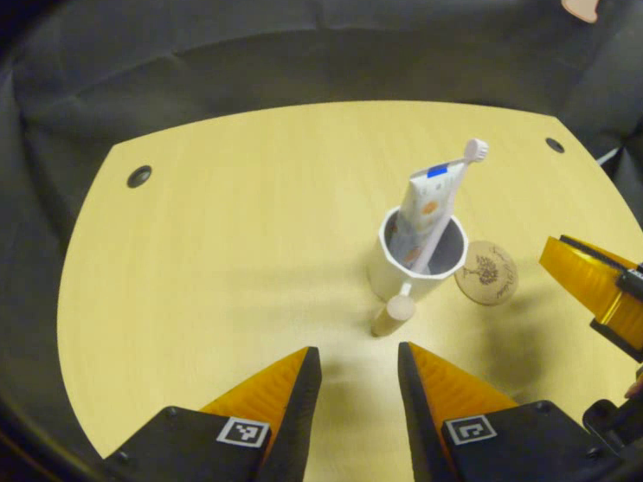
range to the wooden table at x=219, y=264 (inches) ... 12.2
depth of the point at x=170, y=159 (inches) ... 16.3
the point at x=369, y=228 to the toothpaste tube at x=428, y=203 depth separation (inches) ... 6.1
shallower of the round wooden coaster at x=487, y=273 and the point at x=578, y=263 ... point at x=578, y=263
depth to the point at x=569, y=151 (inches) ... 15.7
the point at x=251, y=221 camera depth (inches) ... 13.3
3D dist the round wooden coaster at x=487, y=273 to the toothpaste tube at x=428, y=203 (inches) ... 7.4
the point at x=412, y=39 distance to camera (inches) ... 14.5
